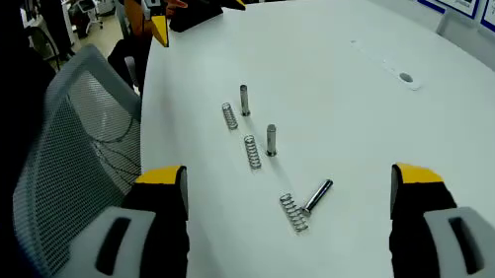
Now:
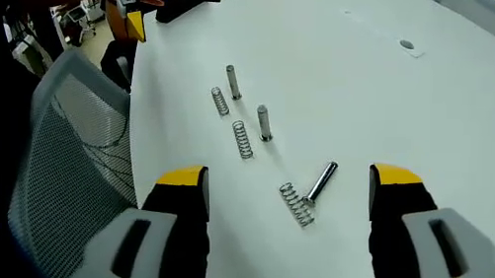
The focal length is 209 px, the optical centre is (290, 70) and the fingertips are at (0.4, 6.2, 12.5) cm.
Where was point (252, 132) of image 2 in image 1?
[259, 147]
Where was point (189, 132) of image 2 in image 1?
[200, 141]
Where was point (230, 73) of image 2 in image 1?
[243, 92]
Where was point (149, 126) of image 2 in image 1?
[161, 132]
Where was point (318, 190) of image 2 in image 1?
[314, 202]
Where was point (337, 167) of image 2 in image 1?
[332, 185]
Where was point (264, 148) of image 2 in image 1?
[269, 161]
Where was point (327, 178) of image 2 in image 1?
[323, 193]
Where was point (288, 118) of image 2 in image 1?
[292, 137]
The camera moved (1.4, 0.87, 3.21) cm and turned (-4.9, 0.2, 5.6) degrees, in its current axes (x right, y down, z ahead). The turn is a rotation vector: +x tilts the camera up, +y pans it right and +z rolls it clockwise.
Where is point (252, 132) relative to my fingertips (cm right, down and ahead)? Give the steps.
Same point in image 1: (259, 147)
Lens distortion: small
With the camera's turn undone = (259, 147) rotated by (4.9, -0.2, -5.6) degrees = (266, 130)
Shift in x = 266 − 252 = 14 px
Pixels from centre = 266 − 290 = -24 px
Depth = (focal length × move right − pixels from centre × move ahead) / shift = (209 × 1.4 − (-24) × 3.21) / 14 = (292.6 − (-77.04)) / 14 = 369.64 / 14 = 26.4 cm
Right of the camera ≈ -5.0 cm
Down from the camera ≈ 8.2 cm
Offset = (right, down, depth) − fingertips = (-5.0, 8.2, 26.4) − (0.4, 6.2, 12.5) = (-5.4, 2.0, 13.9) cm
Would closing now pinch that exact spot? no
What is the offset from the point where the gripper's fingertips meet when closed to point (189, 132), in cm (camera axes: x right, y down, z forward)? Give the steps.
Same point in image 1: (200, 141)
Lens distortion: too large to triangulate
Depth ≈ 26.2 cm
Right of the camera ≈ -14.3 cm
Down from the camera ≈ 8.8 cm
Offset = (right, down, depth) − fingertips = (-14.3, 8.8, 26.2) − (0.4, 6.2, 12.5) = (-14.7, 2.6, 13.7) cm
Would closing now pinch that exact spot? no
